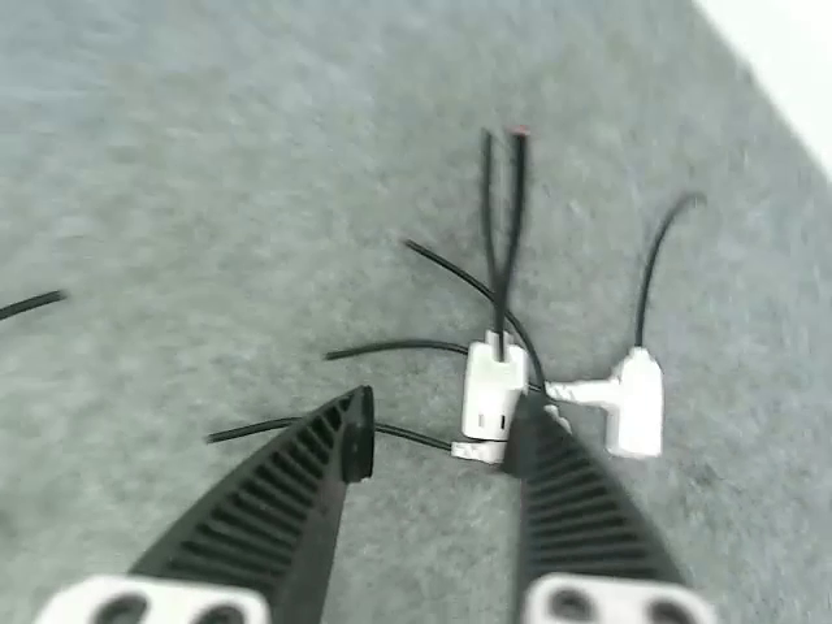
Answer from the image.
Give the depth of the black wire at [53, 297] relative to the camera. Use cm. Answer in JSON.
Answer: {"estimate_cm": 30.7}
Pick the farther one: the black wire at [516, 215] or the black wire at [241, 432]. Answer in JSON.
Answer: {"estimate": "black wire at [516, 215]"}
